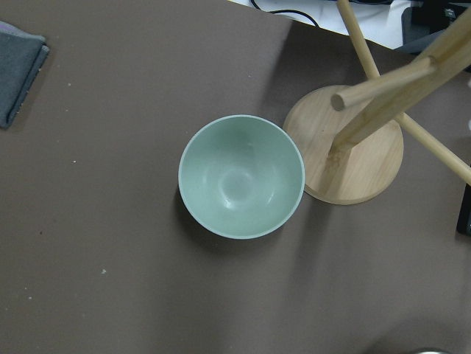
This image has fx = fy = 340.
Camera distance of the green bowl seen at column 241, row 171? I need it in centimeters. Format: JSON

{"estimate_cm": 41.2}

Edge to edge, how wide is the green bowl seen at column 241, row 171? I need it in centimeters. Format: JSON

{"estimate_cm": 13.4}

